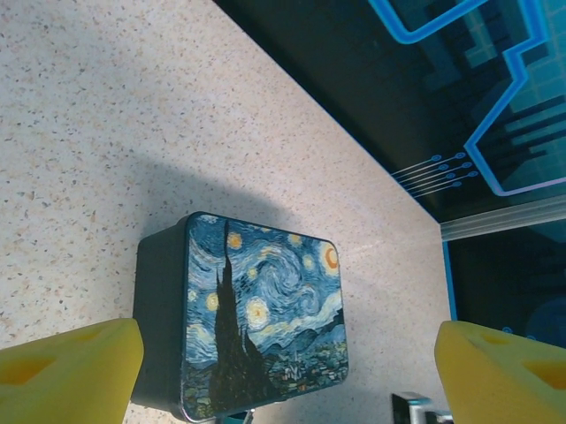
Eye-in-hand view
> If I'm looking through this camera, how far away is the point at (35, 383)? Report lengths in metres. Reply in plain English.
Looks like 0.060m.
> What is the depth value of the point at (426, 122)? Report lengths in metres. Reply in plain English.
0.599m.
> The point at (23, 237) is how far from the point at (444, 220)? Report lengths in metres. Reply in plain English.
Best guess: 0.879m.
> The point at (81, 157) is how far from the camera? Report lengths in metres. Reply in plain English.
Estimated at 0.259m.
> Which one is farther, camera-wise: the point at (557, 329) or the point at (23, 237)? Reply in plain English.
The point at (557, 329) sits farther back.
